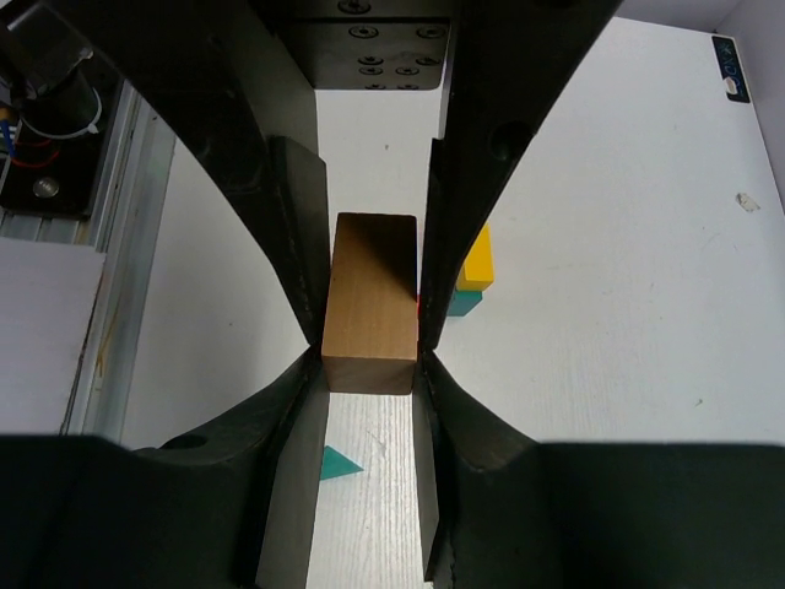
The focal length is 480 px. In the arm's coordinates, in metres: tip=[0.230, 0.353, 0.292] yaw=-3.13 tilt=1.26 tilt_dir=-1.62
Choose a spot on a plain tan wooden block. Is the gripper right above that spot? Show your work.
Plain tan wooden block: pixel (369, 344)
Going straight down, the gripper lands at: (372, 355)
Offset right in the picture ≈ -0.005 m
Offset up in the picture ≈ -0.004 m
Picture right, in the arm's axes = (cos(yaw), sin(yaw)) = (cos(-3.13), sin(-3.13)) = (-1.000, -0.012)
Picture up, in the arm's axes = (-sin(yaw), cos(yaw)) = (0.012, -1.000)
Move = offset right × picture right + offset up × picture up = -0.005 × (-1.000, -0.012) + (-0.004) × (0.012, -1.000) = (0.005, 0.004) m
Goal = tip + move = (0.230, 0.353) + (0.005, 0.004) = (0.235, 0.357) m
Length of the move = √(0.005² + 0.004²) = 0.006 m
Lined up (within 0.02 m)? 0.006 < 0.02, so yes
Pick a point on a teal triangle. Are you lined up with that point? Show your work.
Teal triangle: pixel (336, 465)
Going straight down, the gripper lands at: (372, 355)
Offset right in the picture ≈ 0.014 m, after correcting for the viewing angle (in raw pixels, the point is left of the landing spot)
Offset up in the picture ≈ -0.024 m
Picture right, in the arm's axes = (cos(yaw), sin(yaw)) = (cos(-3.13), sin(-3.13)) = (-1.000, -0.012)
Picture up, in the arm's axes = (-sin(yaw), cos(yaw)) = (0.012, -1.000)
Move = offset right × picture right + offset up × picture up = 0.014 × (-1.000, -0.012) + (-0.024) × (0.012, -1.000) = (-0.014, 0.024) m
Goal = tip + move = (0.230, 0.353) + (-0.014, 0.024) = (0.216, 0.377) m
Length of the move = √((-0.014)² + 0.024²) = 0.028 m
Lined up (within 0.02 m)? 0.028 ≥ 0.02, so no
